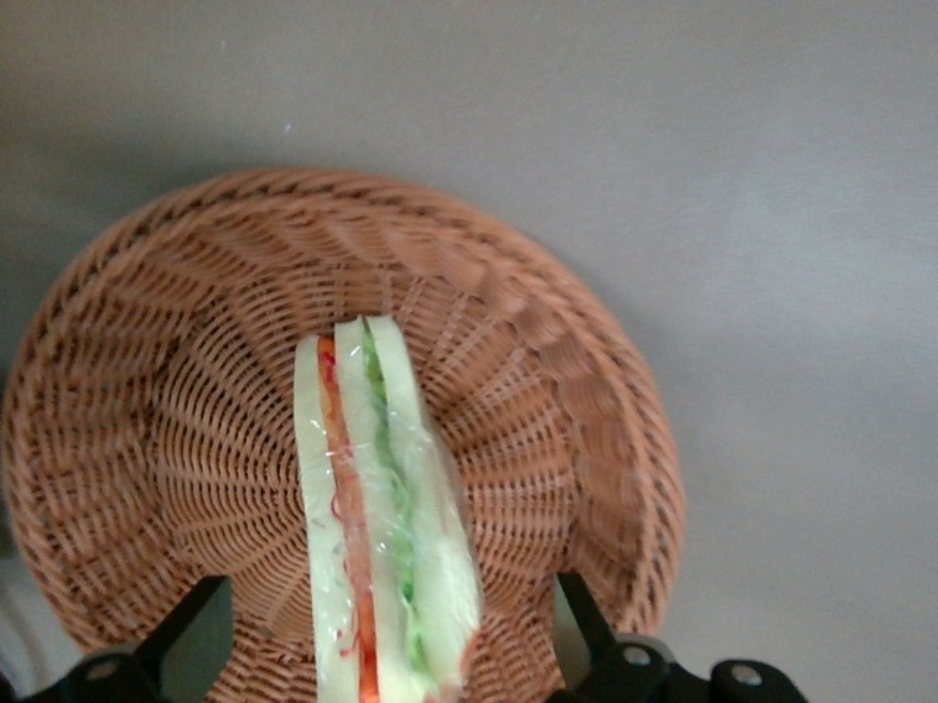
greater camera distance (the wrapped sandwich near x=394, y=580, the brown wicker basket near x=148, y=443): The brown wicker basket.
